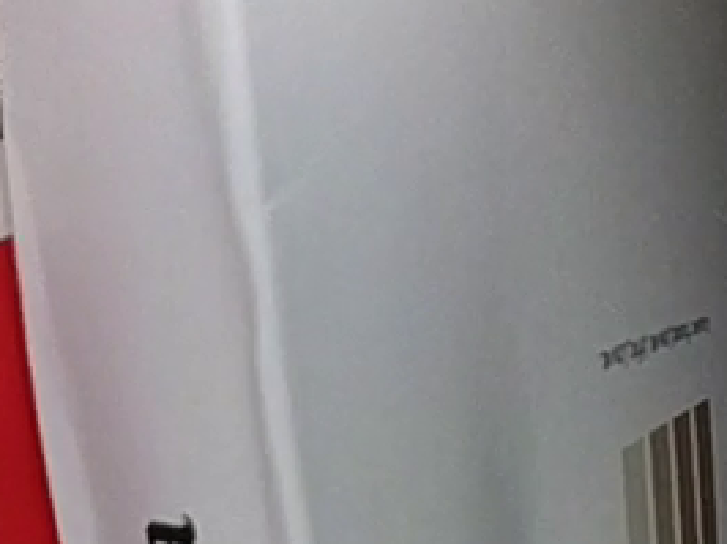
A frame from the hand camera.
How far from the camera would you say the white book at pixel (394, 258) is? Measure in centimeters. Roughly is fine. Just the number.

9

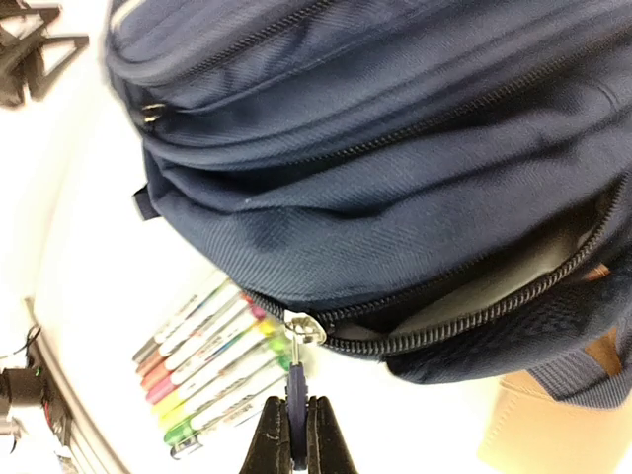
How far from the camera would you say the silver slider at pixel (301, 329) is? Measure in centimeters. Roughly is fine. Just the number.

9

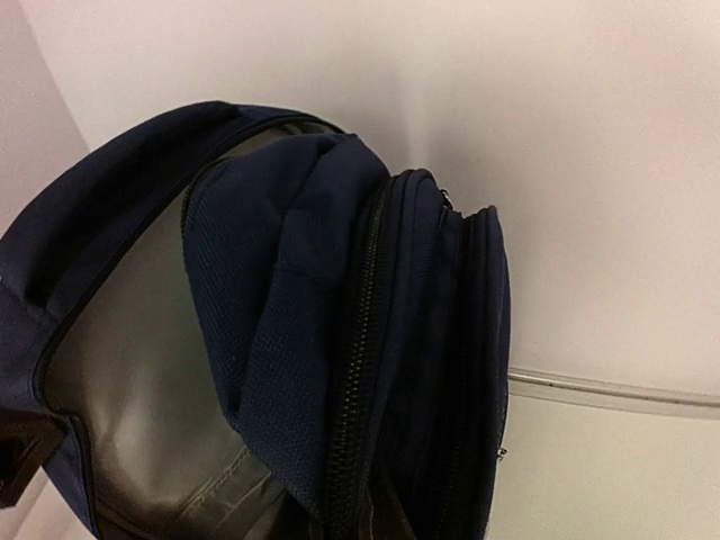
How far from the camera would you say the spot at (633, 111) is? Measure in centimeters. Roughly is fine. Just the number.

22

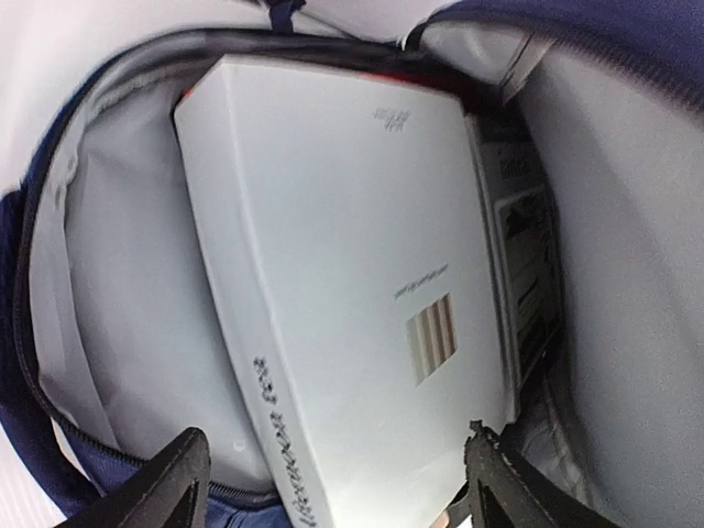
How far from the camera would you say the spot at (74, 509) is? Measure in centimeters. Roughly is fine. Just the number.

11

